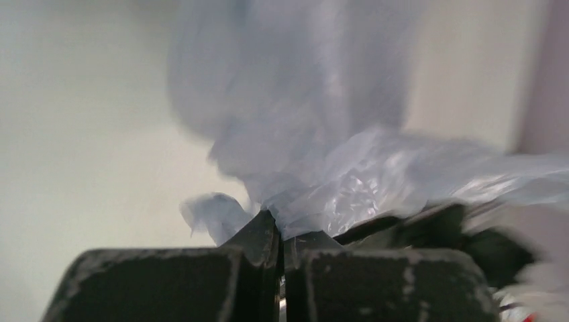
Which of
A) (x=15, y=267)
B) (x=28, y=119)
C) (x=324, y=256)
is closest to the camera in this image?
(x=324, y=256)

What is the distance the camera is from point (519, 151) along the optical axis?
0.657m

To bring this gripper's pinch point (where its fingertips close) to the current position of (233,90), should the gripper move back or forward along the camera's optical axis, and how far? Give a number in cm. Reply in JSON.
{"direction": "forward", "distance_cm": 15.2}

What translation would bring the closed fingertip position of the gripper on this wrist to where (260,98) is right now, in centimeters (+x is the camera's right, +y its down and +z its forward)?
(-2.6, -8.6, 16.1)

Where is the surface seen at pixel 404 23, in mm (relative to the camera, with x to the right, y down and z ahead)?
(163, -191, 393)

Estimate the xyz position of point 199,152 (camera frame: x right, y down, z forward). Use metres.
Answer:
(-0.092, -0.010, 0.308)

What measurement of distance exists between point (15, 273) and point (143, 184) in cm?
13.1

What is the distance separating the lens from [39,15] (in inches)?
8.78

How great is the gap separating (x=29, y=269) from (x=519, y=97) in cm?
81.8

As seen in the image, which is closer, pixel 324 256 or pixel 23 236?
pixel 324 256

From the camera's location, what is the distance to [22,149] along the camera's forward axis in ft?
0.782

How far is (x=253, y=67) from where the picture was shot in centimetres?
30.1

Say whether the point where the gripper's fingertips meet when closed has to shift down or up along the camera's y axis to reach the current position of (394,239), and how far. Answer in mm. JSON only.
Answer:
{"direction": "down", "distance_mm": 117}

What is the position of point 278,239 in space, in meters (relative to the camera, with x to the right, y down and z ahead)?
(-0.002, 0.023, 0.086)

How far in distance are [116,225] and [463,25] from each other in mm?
553

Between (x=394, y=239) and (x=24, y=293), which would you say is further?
(x=394, y=239)

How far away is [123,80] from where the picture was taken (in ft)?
0.852

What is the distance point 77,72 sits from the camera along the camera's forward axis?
242mm

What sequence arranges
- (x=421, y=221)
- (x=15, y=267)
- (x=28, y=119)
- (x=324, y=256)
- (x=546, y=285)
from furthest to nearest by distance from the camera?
(x=421, y=221)
(x=546, y=285)
(x=15, y=267)
(x=28, y=119)
(x=324, y=256)

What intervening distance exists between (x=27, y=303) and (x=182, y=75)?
25.9 centimetres

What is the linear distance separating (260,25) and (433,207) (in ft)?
1.467

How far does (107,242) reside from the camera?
0.287 m

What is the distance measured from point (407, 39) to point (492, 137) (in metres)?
0.322

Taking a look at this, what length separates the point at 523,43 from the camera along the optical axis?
53.9 cm

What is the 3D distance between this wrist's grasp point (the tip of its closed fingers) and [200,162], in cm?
18.6

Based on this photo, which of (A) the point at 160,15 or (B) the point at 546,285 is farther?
(B) the point at 546,285

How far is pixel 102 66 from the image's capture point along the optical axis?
25.0 centimetres
